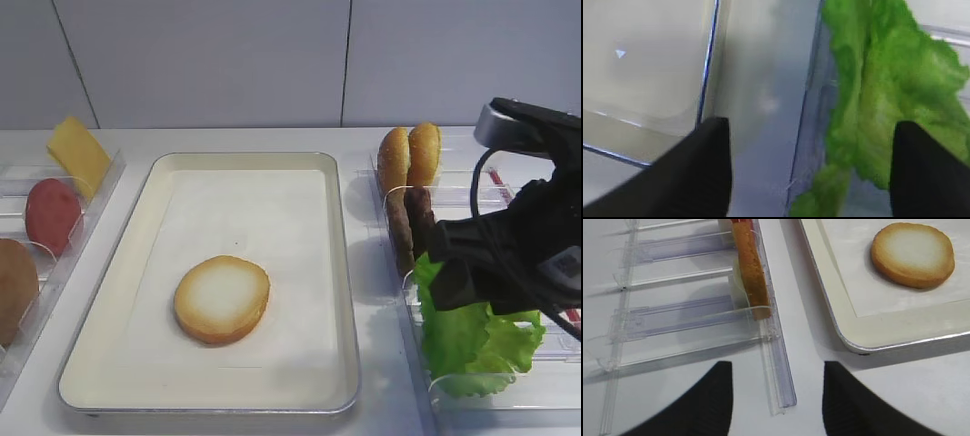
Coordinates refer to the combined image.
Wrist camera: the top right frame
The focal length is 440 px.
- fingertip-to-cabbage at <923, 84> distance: 3.3 cm
